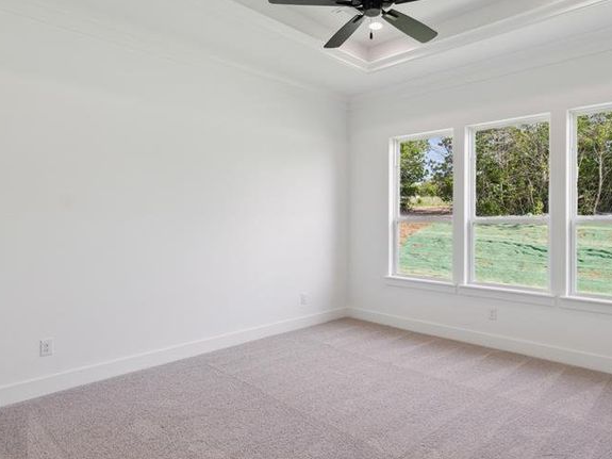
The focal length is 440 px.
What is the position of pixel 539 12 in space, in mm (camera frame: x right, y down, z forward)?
(1794, -1669, 3204)

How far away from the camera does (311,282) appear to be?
524cm

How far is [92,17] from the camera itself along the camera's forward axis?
3.50 meters

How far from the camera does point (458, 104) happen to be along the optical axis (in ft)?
14.7

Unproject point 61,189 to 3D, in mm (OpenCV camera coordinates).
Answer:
(-1785, -305, 3468)

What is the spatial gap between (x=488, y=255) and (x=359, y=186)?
71.9 inches

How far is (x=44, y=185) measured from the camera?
133 inches

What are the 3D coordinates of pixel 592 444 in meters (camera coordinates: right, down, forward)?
(1.63, 1.22, 2.41)

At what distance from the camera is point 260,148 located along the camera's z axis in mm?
4701

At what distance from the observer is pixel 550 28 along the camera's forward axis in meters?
3.36

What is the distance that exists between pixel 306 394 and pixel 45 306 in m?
1.99

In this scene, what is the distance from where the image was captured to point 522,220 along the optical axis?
409 centimetres

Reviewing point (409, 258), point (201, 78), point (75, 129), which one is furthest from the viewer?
point (409, 258)

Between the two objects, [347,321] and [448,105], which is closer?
[448,105]

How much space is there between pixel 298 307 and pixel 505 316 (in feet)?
7.25

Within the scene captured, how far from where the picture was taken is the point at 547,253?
3.90m

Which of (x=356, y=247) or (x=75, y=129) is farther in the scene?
(x=356, y=247)

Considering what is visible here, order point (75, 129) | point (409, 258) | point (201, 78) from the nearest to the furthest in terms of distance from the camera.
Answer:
point (75, 129)
point (201, 78)
point (409, 258)

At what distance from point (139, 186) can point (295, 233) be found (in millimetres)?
1792

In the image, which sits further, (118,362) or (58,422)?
(118,362)

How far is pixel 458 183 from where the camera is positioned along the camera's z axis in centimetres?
454

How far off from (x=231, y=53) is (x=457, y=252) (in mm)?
2990

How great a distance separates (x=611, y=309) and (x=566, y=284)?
39 centimetres
